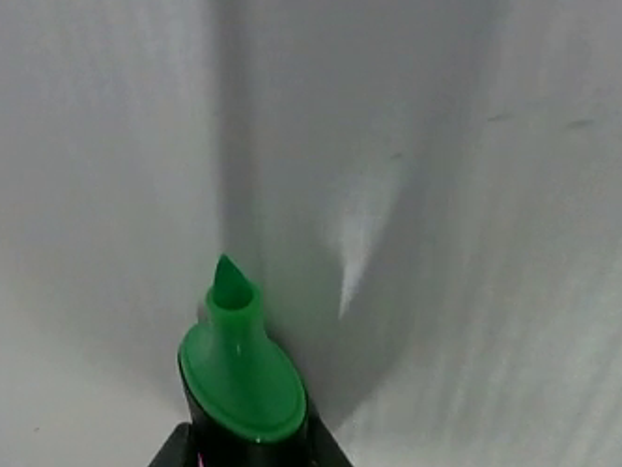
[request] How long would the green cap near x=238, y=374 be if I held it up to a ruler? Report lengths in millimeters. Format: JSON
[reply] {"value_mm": 26}
